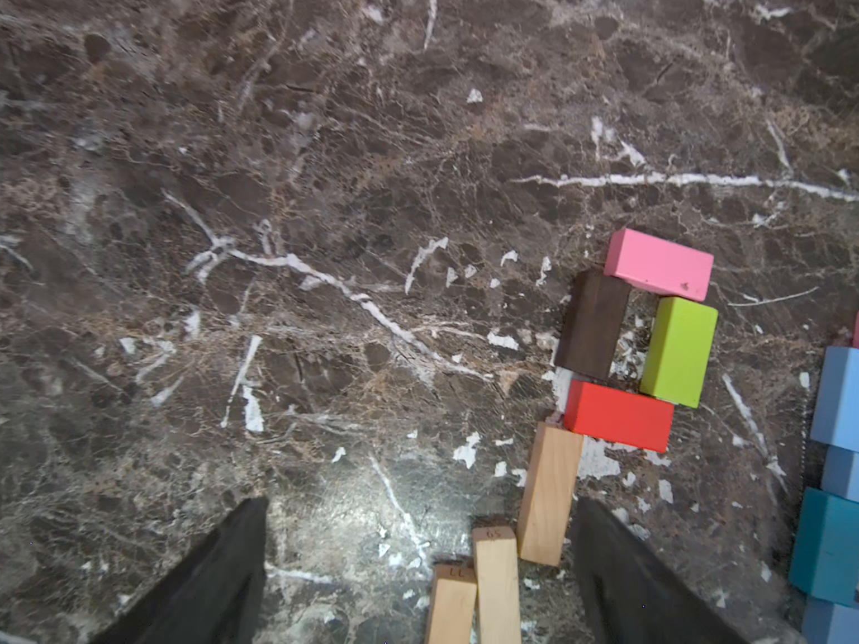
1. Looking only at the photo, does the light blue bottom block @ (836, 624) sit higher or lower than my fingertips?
The light blue bottom block @ (836, 624) is lower in the photo.
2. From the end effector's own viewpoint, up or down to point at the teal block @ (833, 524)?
Should be down.
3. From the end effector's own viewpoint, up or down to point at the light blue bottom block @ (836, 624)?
Should be down.
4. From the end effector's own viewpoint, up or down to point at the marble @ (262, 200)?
Should be up.
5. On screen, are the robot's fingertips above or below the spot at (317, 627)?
The robot's fingertips appear above the spot at (317, 627) in the camera image.
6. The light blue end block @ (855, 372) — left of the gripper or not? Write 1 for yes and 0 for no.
0
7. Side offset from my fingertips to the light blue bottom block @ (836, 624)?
About 26.0 centimeters right, I think.
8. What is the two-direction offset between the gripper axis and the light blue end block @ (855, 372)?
You'd move 28.0 centimeters right and 5.6 centimeters down.
